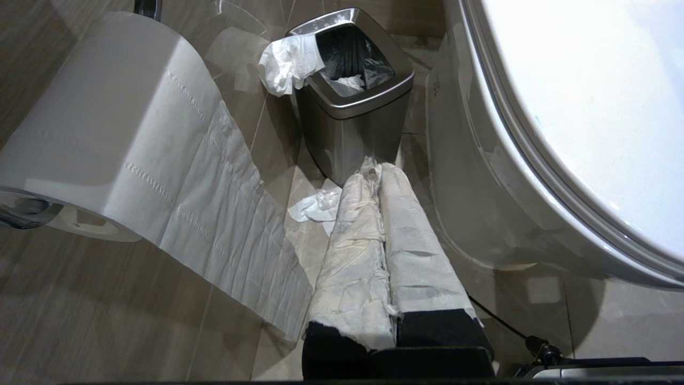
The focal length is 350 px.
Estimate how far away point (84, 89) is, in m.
0.152
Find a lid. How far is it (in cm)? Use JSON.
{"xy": [583, 66], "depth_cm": 36.8}
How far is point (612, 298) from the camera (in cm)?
69.9
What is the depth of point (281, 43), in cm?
59.5
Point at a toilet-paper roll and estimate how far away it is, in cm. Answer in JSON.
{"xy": [124, 148], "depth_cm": 15.2}
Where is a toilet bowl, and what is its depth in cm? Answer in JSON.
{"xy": [554, 91], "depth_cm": 35.6}
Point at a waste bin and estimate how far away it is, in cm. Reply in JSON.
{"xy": [352, 123], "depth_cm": 59.7}
